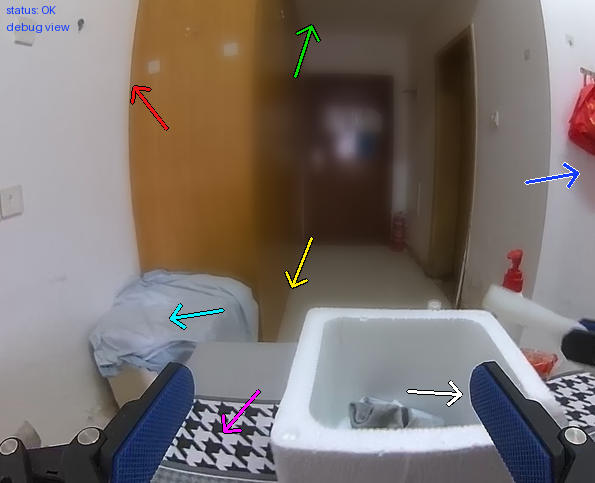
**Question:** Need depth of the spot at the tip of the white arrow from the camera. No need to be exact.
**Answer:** 272 millimetres

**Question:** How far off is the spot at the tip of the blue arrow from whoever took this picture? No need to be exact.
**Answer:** 1090 millimetres

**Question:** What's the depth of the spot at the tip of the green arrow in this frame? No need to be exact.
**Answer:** 3169 millimetres

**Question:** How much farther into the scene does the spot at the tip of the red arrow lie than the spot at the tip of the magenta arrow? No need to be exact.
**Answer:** 935 millimetres

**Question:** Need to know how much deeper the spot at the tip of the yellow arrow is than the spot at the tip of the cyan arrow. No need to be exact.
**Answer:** 1659 millimetres

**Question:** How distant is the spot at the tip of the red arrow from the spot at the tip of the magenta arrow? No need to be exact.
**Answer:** 1480 millimetres

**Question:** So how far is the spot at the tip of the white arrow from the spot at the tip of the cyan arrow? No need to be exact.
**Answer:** 1064 millimetres

